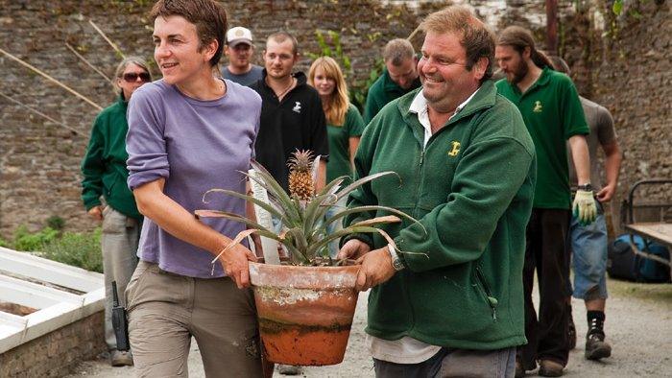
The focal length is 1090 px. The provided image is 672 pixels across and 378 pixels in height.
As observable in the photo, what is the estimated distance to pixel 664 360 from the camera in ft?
23.2

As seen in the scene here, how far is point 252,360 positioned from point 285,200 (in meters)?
0.57

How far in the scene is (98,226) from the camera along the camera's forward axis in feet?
49.8

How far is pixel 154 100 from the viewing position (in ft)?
11.3

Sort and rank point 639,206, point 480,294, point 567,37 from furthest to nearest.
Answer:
point 567,37
point 639,206
point 480,294

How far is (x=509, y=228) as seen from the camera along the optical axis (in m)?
3.50

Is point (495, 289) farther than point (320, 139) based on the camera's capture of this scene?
No

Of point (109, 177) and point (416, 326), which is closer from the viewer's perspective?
point (416, 326)

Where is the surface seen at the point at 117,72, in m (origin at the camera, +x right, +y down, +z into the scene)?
(-1.39, -0.74, 6.90)

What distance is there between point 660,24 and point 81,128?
777 centimetres

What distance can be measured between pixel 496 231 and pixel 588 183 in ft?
11.0

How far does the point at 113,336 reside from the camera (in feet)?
23.0

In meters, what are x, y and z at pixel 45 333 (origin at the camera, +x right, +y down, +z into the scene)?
(-1.65, 0.82, 6.17)

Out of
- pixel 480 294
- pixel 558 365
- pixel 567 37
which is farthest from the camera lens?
pixel 567 37

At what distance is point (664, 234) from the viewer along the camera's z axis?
9391 millimetres

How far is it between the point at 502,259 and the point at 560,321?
3138 mm

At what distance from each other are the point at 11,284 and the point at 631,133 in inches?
325

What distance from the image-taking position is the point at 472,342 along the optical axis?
11.1ft

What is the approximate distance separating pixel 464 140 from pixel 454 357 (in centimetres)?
68

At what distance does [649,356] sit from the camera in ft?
23.6

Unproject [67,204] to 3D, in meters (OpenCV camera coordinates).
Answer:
(-3.73, 0.22, 15.11)

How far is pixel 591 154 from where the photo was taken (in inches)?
289

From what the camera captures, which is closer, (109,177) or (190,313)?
(190,313)
